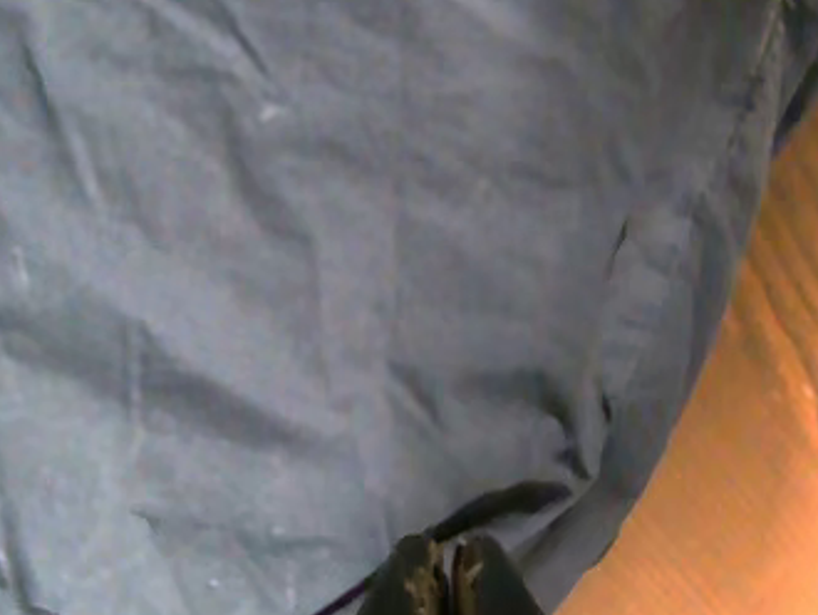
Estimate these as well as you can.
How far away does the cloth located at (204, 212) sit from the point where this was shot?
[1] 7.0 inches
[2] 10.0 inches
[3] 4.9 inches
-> 2
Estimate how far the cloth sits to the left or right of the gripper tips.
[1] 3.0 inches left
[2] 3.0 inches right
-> 1
